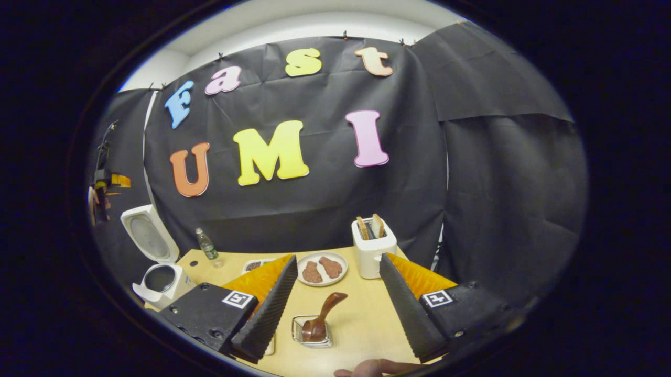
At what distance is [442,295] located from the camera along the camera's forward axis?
0.06 meters

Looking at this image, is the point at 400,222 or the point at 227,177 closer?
the point at 227,177

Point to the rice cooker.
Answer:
[163,280]

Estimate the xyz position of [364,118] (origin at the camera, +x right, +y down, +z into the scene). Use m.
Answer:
(0.134, -0.410, 0.755)

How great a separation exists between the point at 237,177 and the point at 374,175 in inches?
26.54

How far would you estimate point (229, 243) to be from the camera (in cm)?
75.5

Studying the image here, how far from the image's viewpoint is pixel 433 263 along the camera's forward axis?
0.98m

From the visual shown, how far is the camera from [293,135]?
745 millimetres

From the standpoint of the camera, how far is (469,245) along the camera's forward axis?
66.3cm

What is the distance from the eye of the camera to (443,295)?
60 millimetres

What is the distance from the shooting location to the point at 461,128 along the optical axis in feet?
2.11

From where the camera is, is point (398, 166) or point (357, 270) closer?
point (357, 270)

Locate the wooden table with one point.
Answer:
[367, 324]

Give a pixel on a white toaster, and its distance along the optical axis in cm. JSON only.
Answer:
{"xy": [372, 251], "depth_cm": 45.3}

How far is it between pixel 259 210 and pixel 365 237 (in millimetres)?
533

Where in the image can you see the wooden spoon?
[325, 314]

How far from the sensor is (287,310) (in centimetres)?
36.9

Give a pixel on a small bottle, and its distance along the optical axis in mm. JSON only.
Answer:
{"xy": [208, 246], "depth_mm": 529}

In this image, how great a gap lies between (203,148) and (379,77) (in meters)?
1.08

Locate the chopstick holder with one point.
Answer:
(322, 343)

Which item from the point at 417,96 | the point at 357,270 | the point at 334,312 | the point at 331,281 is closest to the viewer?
the point at 334,312

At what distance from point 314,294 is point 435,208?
836mm

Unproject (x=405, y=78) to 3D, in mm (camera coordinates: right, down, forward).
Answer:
(416, -778, 734)
